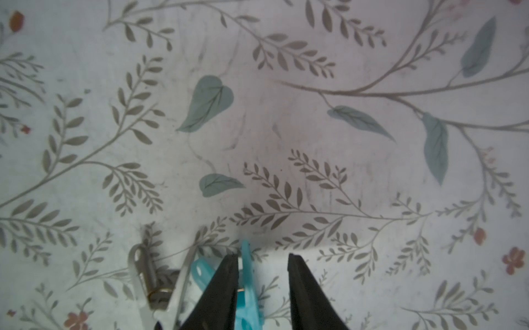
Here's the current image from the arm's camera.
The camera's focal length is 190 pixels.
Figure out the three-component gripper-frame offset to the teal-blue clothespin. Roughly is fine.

left: 1 cm / down: 2 cm / back: 1 cm

